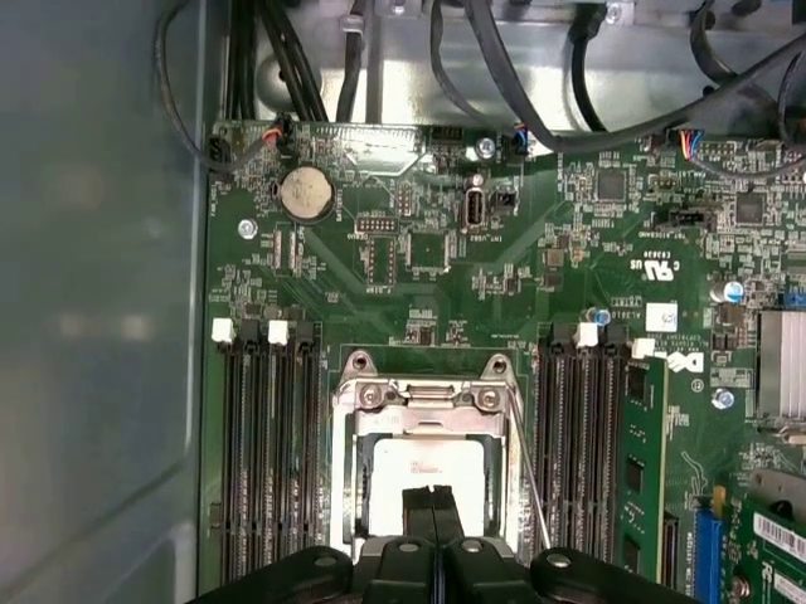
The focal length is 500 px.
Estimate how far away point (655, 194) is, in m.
0.203
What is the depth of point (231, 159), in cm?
19.9
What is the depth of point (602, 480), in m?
0.198
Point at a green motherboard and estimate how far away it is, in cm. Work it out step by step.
Position in the image: (437, 251)
Edge pixels: (204, 357), (758, 366)
Apparent size = sqrt((758 - 204)^2 + (366 - 357)^2) = 554 px
Physical size: about 22.5 cm
Distance = focal length * physical size / apparent size = 500 * 22.5 / 554 = 20.3 cm
